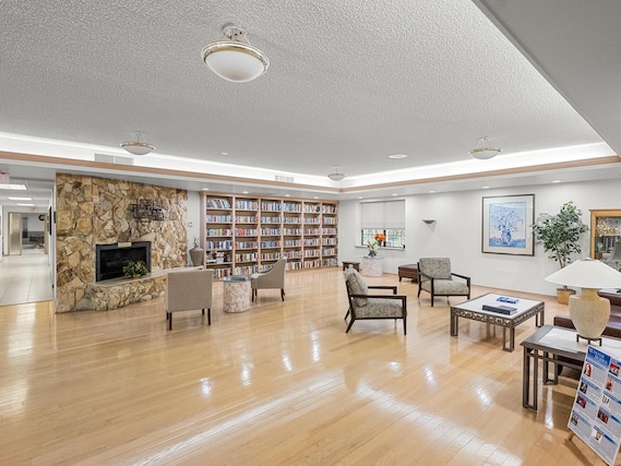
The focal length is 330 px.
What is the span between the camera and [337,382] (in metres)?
3.21

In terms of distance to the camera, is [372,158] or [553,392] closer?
[553,392]

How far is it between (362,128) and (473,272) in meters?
5.81

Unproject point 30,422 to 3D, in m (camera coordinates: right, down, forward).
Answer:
(-2.20, 1.49, 2.58)

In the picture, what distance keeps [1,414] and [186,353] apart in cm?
164

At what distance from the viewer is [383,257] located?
419 inches

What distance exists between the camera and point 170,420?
260cm

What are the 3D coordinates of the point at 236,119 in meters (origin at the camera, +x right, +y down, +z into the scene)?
(-0.90, -1.38, 3.99)

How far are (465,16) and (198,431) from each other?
337 centimetres

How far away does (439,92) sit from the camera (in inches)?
124

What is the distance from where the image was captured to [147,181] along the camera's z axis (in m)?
6.88

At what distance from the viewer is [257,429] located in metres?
2.48

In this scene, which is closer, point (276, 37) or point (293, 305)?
point (276, 37)

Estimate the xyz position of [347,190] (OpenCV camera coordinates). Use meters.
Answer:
(1.04, -1.20, 9.26)

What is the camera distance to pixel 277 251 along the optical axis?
10.6 meters

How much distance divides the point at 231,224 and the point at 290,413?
7263 millimetres

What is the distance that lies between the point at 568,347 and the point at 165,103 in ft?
14.3

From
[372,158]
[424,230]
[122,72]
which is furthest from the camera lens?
[424,230]

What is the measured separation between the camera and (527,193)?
24.1 feet

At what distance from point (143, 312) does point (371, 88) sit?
207 inches

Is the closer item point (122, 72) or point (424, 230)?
point (122, 72)

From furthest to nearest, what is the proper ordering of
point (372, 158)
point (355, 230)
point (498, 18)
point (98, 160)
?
point (355, 230)
point (372, 158)
point (98, 160)
point (498, 18)

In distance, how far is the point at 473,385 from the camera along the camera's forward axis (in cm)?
314
